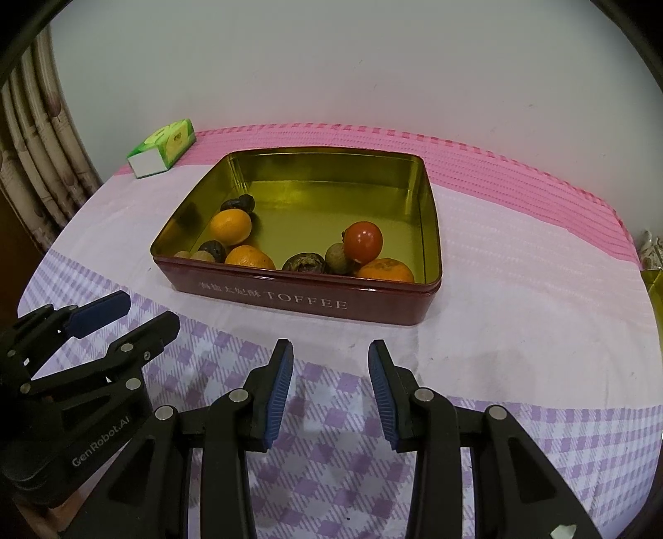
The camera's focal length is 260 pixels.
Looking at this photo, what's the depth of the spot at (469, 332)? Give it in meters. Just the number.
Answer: 0.18
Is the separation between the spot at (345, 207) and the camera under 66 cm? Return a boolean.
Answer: true
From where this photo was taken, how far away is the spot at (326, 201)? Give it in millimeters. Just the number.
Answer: 274
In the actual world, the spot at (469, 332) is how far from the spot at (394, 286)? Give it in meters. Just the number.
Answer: 0.08
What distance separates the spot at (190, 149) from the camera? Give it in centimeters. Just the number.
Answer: 43
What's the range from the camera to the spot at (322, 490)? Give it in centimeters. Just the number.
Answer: 12
